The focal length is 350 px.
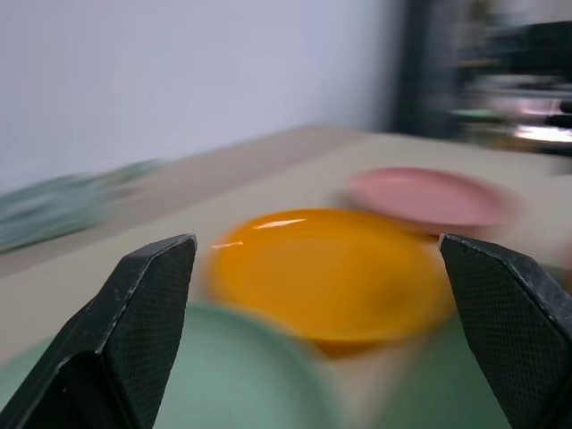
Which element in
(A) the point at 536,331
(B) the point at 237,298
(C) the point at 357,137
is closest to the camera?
(A) the point at 536,331

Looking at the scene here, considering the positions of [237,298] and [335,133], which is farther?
[335,133]

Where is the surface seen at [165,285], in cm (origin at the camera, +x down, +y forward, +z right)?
(1.5, 7.7, -2.6)

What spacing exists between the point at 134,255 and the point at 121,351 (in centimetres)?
2.2

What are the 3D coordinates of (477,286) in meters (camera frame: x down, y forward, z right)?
(0.016, 0.081, 0.044)

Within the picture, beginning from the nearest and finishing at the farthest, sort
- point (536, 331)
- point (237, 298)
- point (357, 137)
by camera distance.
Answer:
1. point (536, 331)
2. point (237, 298)
3. point (357, 137)

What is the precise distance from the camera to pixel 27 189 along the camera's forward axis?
457 mm

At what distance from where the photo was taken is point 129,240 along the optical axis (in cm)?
37.0

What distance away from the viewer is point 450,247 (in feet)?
0.315

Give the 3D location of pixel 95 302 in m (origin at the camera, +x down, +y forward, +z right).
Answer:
(0.016, 0.063, -0.035)

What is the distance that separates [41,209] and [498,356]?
1.543 feet

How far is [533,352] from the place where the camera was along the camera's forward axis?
2.51 inches

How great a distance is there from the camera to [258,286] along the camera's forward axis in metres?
0.285

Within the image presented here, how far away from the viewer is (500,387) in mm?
73

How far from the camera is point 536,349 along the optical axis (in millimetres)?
63

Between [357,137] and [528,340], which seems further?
[357,137]

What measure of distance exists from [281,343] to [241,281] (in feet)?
0.337

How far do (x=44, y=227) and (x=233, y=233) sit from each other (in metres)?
0.214

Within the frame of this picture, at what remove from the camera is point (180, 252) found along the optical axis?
87mm

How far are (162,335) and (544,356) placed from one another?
73 millimetres

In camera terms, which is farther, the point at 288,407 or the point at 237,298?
the point at 237,298

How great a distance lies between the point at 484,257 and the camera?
7.8cm
